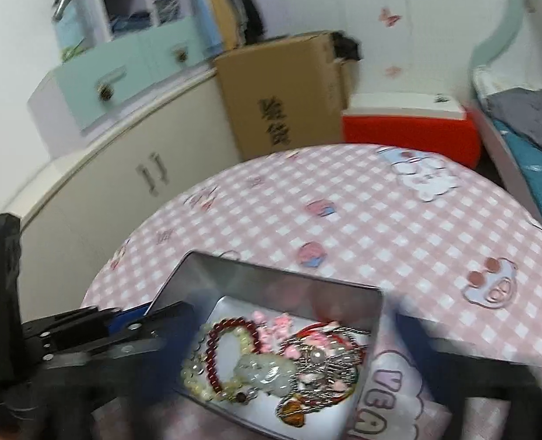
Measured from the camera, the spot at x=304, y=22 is 130.0 centimeters away.
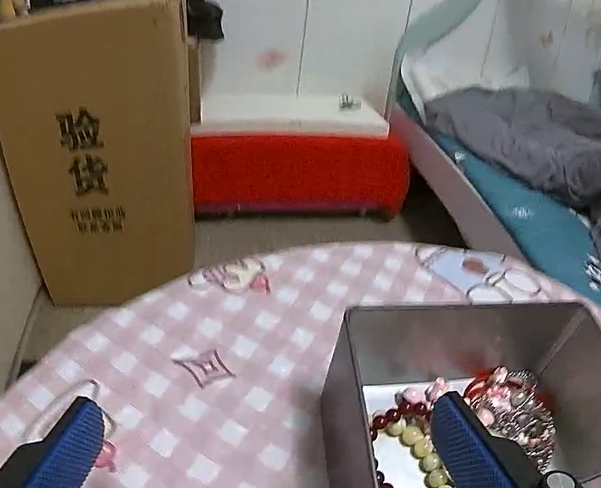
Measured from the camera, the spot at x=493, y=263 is 30.7 centimeters away.
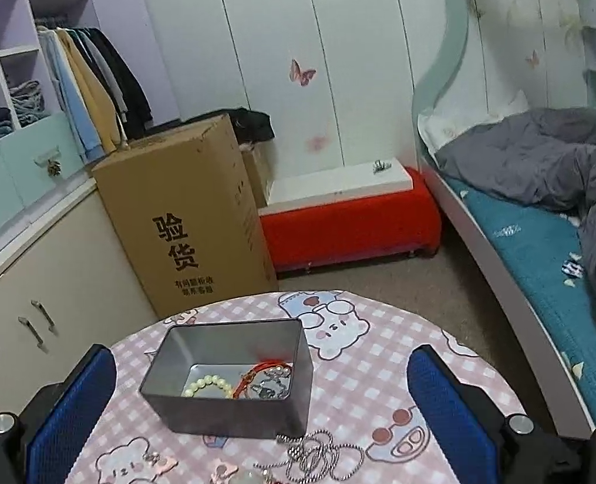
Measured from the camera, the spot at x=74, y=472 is 27.1 centimeters away.
